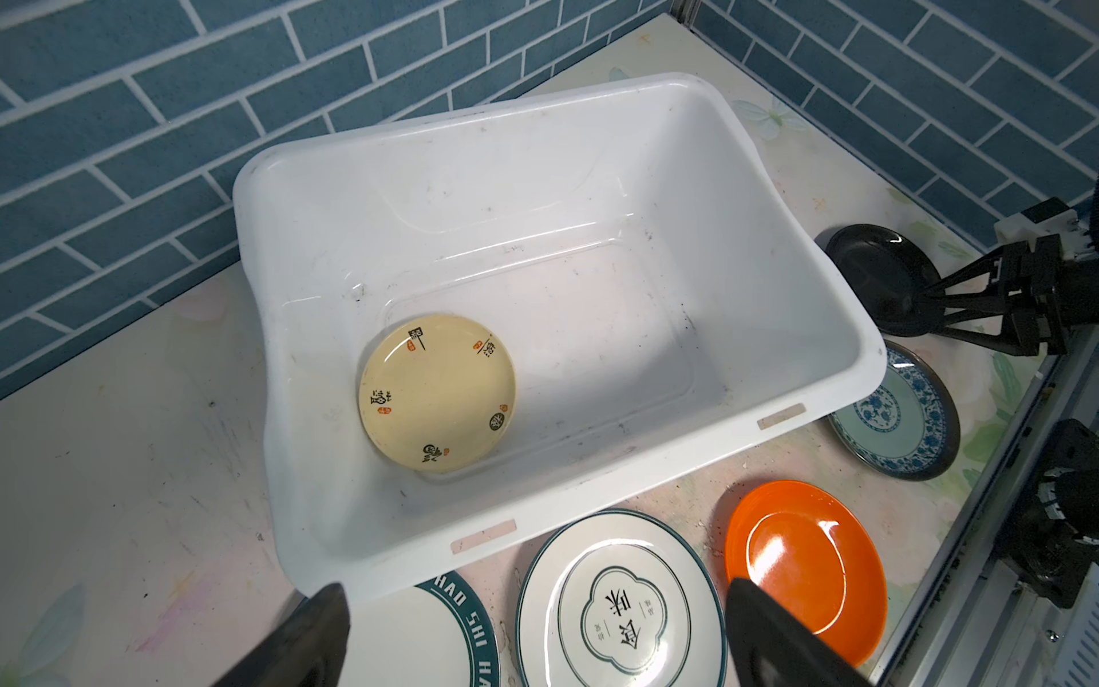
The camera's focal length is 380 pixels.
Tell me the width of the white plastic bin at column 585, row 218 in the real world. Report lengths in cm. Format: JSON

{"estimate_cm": 41.7}

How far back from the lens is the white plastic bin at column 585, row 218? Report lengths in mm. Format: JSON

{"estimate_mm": 463}

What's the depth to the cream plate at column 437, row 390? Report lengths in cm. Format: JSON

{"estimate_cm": 38.7}

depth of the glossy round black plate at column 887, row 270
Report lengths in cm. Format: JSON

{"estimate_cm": 49.3}

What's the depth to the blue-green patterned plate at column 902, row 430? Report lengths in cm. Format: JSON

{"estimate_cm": 42.2}

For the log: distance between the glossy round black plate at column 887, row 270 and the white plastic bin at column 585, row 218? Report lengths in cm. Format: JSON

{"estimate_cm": 39.7}

